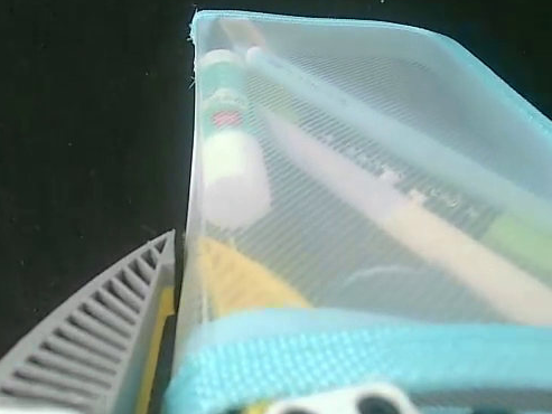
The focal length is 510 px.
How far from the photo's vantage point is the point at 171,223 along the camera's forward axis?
240 mm

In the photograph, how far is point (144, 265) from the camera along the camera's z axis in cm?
12.4

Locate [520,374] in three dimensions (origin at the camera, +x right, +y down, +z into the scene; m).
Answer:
(0.042, 0.029, 0.094)

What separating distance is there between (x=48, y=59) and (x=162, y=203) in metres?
0.091

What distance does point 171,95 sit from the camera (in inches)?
9.82

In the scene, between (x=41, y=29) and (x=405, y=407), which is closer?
(x=405, y=407)

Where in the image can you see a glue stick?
[228,143]

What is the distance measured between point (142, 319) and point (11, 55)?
19.6cm

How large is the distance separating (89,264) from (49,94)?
84mm

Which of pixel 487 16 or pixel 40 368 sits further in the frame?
pixel 487 16

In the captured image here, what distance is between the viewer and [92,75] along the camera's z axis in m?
0.240

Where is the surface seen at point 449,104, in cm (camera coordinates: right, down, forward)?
(7.5, -4.5, 22.7)

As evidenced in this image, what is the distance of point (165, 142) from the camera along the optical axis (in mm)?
245

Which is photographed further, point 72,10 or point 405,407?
point 72,10

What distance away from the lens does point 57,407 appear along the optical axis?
0.081m

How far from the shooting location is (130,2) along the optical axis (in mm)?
255

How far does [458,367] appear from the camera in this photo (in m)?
0.092

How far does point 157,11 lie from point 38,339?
8.12 inches
